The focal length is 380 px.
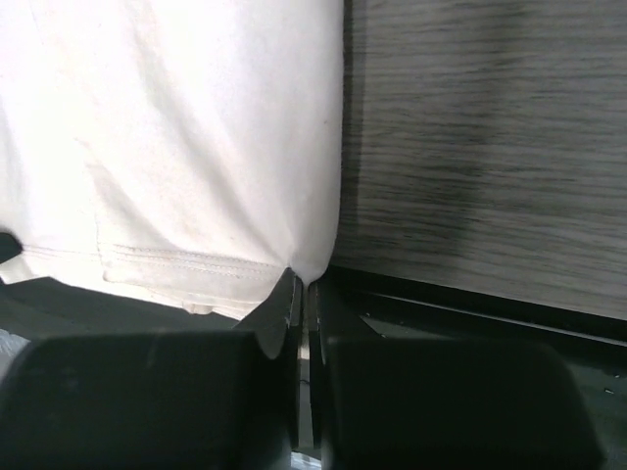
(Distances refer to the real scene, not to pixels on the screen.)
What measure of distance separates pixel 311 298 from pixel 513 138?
7.5 cm

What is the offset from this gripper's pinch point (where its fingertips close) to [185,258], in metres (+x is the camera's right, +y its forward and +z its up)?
(-0.053, 0.016, 0.007)

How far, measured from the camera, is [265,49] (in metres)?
0.108

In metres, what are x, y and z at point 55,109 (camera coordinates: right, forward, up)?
(-0.108, 0.158, 0.052)

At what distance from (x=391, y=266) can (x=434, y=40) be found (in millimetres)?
69

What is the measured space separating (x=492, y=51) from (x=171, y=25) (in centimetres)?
9.3

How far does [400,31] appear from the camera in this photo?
0.094 m

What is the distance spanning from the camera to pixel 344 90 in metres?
0.107

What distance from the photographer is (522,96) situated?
0.090 metres

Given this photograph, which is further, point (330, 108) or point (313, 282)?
point (313, 282)

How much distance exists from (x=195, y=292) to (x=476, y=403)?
0.153m

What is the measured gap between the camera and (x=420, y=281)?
0.419 feet

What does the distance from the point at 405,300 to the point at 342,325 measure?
0.050 meters

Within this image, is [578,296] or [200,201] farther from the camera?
[200,201]

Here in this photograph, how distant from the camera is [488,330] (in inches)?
4.96

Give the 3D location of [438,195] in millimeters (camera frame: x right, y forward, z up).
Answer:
(36, 111, 11)

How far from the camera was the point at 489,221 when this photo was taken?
0.108 metres

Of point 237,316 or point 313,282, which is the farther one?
point 237,316

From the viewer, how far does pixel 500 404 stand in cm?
3.1

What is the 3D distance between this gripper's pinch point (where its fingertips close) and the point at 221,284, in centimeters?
3.8

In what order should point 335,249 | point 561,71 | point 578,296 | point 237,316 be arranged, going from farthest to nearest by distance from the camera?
point 237,316
point 335,249
point 578,296
point 561,71

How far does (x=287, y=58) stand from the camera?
10.6cm

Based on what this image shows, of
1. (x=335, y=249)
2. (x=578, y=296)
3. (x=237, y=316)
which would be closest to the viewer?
(x=578, y=296)

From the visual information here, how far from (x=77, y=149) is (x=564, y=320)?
19.3 cm

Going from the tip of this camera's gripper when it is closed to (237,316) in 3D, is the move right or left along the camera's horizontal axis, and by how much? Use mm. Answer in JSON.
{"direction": "left", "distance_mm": 31}

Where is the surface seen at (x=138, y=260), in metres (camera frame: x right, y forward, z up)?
(-0.081, 0.176, -0.012)

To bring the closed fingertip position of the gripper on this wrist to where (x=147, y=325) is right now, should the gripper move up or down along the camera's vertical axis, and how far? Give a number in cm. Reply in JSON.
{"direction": "down", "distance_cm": 3.2}
